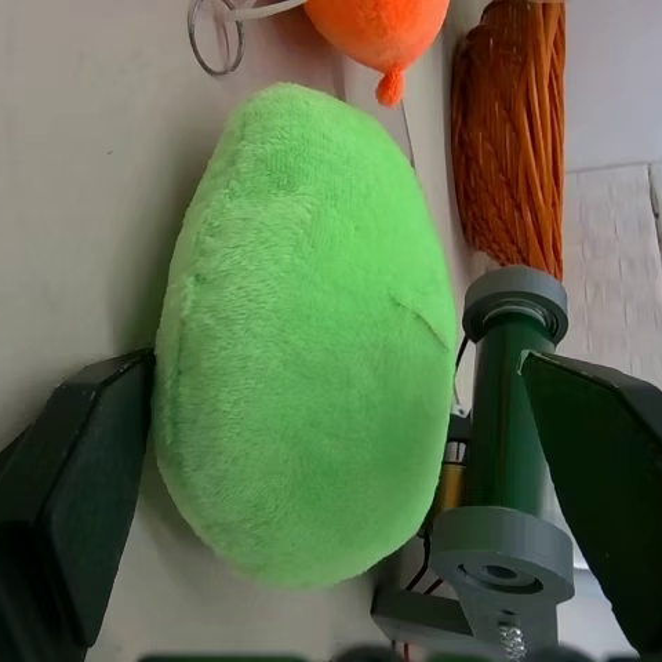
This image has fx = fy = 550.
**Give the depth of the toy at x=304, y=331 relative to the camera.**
Approx. 0.094 m

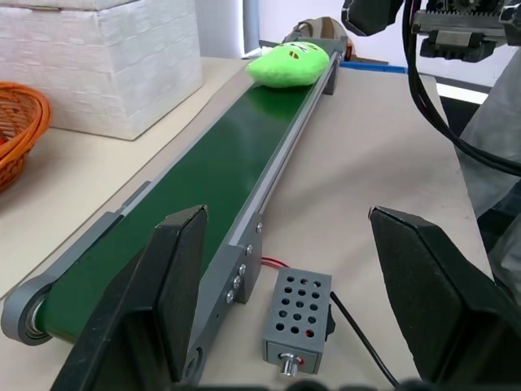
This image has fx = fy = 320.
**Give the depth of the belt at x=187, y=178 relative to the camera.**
Approx. 0.269 m

